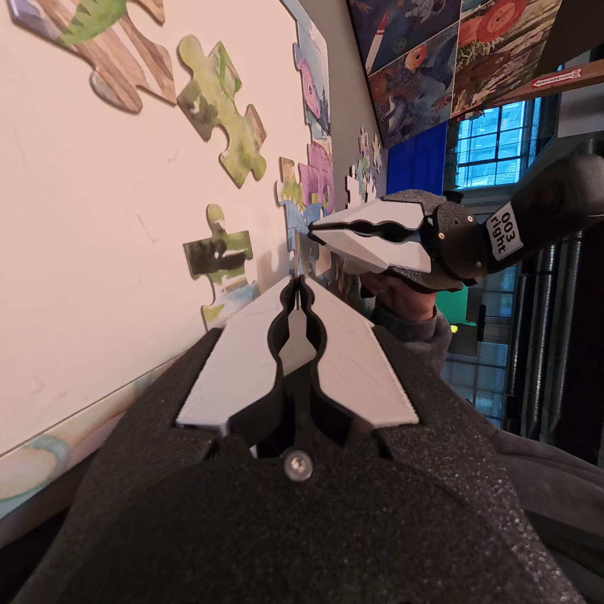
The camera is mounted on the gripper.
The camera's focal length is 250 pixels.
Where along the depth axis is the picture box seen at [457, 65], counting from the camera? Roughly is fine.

approximately 35 cm

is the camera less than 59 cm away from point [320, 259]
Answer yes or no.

yes

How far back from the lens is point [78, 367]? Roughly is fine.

approximately 8 cm

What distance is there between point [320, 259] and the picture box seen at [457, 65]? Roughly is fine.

approximately 36 cm

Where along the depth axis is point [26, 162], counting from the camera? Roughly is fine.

approximately 7 cm

